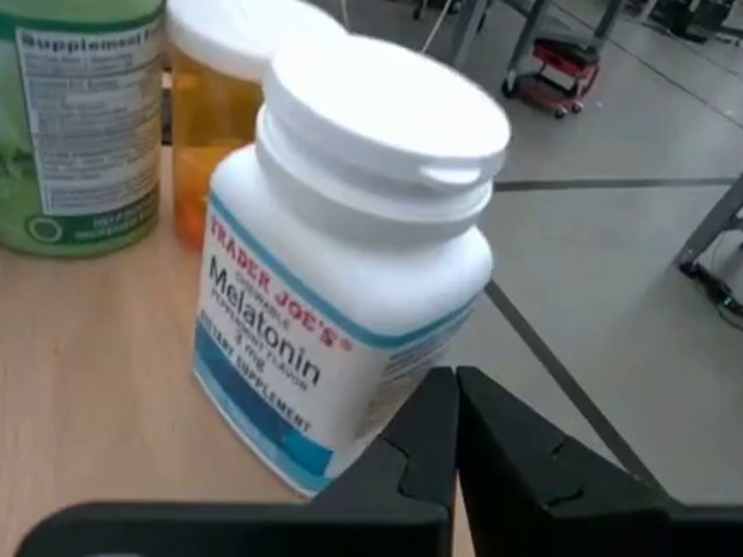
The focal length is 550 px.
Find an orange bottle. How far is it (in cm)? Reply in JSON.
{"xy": [228, 100], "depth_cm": 13.2}
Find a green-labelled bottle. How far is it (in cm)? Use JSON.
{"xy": [47, 108], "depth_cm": 11.7}
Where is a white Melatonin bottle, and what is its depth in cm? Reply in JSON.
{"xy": [346, 254], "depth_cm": 8.5}
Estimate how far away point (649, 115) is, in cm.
380.0
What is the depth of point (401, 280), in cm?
8.6
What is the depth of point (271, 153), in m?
0.08
